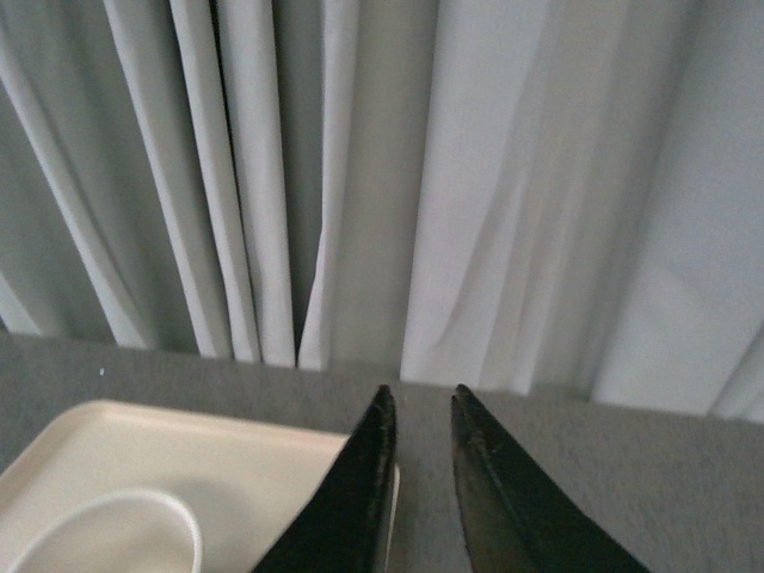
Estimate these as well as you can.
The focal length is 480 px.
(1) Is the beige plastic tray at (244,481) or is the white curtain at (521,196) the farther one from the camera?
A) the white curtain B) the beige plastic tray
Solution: B) the beige plastic tray
